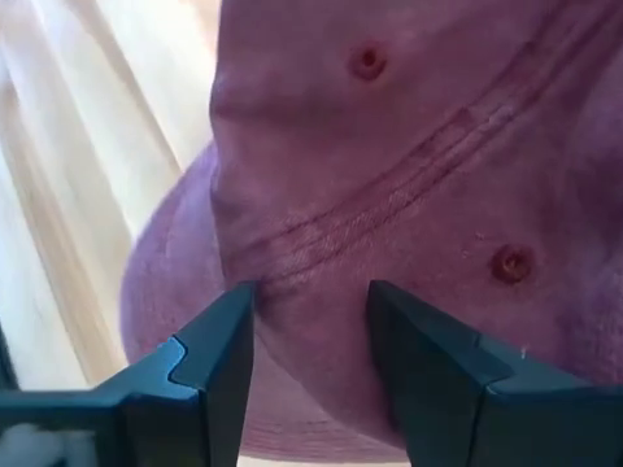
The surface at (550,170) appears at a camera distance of 10 cm.
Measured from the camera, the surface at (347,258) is 11 cm away.
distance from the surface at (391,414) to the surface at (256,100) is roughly 9 cm
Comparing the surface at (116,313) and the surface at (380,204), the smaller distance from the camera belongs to the surface at (380,204).
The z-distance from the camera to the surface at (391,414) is 11 cm.
